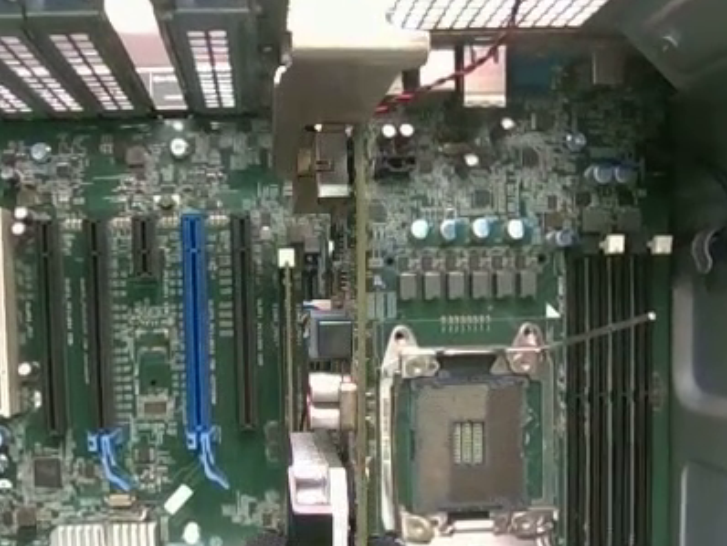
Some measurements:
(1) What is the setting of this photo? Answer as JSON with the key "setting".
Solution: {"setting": "inside an open computer case"}
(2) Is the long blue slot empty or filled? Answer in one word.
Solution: Empty
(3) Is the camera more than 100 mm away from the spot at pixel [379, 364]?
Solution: yes
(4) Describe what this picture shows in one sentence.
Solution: The picture looks down on a green circuit board with a square metal-framed processor socket, long black slots, one blue slot and a board standing on edge in the middle.
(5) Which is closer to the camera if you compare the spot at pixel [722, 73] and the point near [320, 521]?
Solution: the point near [320, 521]
